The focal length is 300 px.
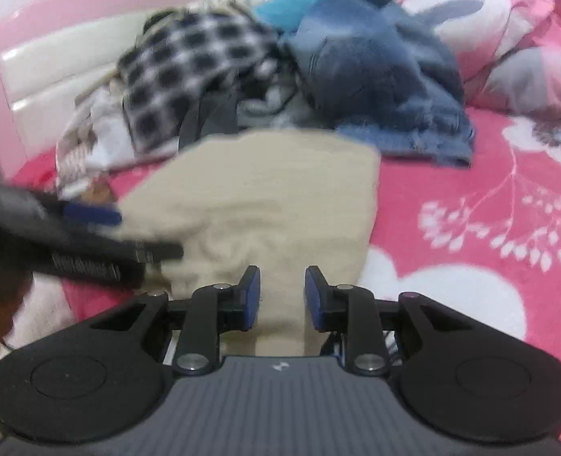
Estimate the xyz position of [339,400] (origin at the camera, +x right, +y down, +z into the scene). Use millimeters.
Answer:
(11, 33, 50)

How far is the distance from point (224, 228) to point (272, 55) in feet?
1.270

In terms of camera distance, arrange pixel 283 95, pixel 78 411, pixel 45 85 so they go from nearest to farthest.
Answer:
pixel 78 411, pixel 283 95, pixel 45 85

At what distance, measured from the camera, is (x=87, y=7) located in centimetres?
72.1

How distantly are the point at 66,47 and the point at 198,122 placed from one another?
81.7 centimetres

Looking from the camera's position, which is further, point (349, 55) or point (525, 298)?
point (349, 55)

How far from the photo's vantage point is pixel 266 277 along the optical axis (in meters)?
0.178

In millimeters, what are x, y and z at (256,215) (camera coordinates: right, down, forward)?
(-18, -9, 226)

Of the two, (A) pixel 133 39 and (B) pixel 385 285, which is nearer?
(B) pixel 385 285

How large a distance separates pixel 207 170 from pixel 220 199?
6.2 centimetres

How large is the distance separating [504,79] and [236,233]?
0.566 meters

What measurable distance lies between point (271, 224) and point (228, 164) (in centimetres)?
11.3

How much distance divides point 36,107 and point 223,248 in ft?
3.140

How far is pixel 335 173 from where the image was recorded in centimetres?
27.7

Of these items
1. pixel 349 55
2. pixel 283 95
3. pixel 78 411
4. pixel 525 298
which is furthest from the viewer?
pixel 283 95

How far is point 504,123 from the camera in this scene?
16.04 inches

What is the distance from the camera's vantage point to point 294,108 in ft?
1.372

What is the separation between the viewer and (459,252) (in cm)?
20.7

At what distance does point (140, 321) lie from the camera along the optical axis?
0.070 meters

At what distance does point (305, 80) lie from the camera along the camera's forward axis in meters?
0.379

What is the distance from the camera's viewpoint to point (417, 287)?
18.7 centimetres

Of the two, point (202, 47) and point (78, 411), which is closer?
point (78, 411)

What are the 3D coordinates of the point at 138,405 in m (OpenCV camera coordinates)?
(-0.026, 0.033, 0.044)
